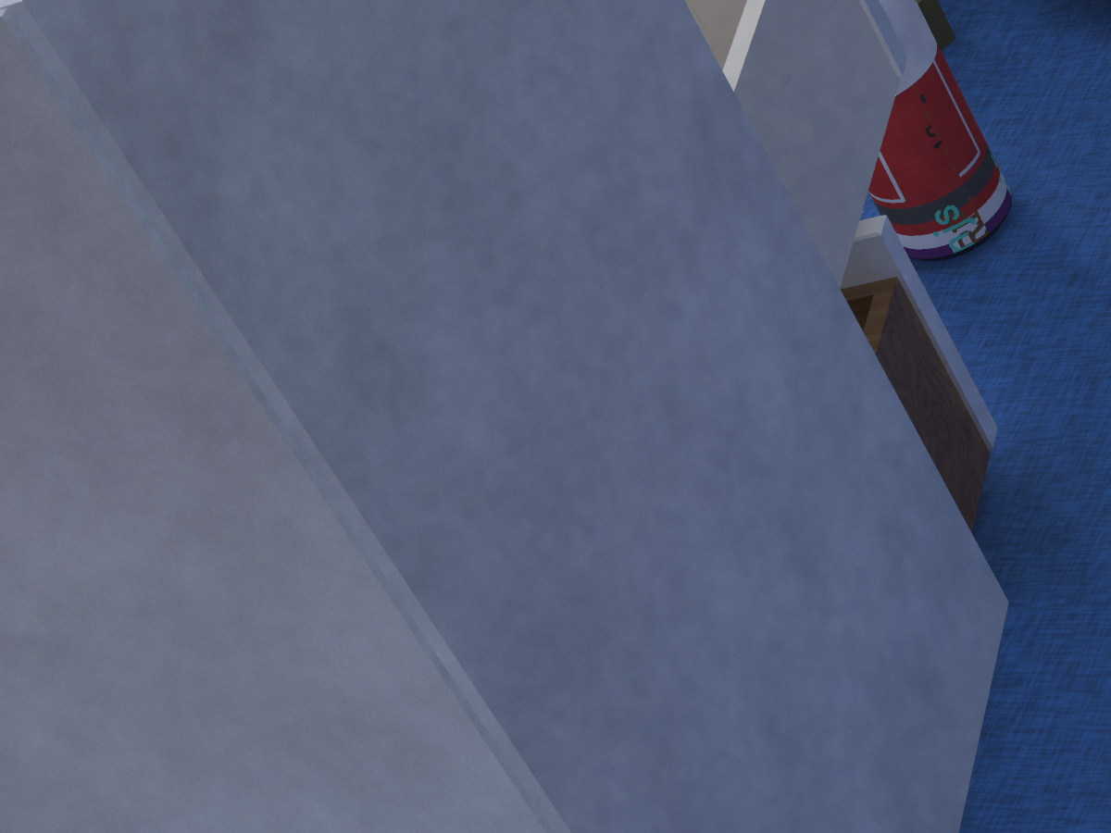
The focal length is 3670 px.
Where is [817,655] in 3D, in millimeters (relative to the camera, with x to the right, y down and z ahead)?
(85, 78, 1198)

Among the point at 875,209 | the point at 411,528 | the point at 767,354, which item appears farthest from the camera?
the point at 875,209

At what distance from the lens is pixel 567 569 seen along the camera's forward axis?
1060 mm

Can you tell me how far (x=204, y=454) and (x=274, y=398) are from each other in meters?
0.029

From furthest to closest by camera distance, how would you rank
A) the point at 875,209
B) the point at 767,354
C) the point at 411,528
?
the point at 875,209, the point at 767,354, the point at 411,528

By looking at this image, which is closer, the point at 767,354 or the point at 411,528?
the point at 411,528

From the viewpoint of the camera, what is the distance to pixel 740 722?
113.9 centimetres

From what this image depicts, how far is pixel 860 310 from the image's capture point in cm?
136.7

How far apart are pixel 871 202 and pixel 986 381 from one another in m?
0.163

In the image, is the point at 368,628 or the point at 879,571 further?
the point at 879,571

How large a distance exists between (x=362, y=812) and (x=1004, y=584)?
392mm

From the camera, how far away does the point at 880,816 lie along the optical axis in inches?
47.93

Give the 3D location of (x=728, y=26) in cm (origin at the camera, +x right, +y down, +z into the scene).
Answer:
(6.6, -14.8, 139.4)

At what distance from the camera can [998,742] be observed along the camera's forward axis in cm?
129.8

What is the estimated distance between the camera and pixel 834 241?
1317 mm

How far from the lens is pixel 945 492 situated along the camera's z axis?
1.320 meters

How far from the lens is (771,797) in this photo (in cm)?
114.8

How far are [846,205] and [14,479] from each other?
44.0cm

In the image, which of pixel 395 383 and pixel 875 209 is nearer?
pixel 395 383

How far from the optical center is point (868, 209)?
159.8 centimetres

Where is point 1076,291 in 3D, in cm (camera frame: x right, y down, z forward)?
(21.0, -5.1, 148.2)

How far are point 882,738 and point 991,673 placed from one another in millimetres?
107

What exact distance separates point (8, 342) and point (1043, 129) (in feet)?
2.401
